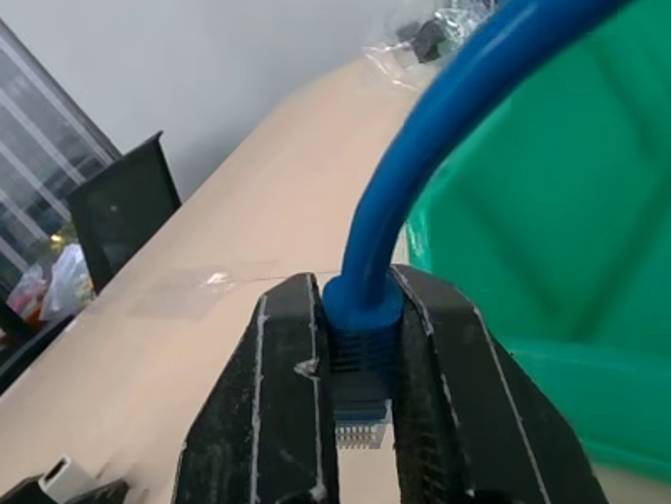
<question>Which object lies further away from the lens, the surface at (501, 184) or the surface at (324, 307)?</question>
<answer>surface at (501, 184)</answer>
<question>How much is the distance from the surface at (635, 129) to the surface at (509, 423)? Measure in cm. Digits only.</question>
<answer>22.0</answer>
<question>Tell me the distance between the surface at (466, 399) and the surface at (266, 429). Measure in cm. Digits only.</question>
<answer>2.0</answer>
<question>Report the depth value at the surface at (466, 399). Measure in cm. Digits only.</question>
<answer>6.7</answer>
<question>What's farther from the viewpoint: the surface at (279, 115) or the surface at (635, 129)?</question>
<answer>surface at (279, 115)</answer>
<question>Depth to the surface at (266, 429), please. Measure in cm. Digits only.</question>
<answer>6.3</answer>
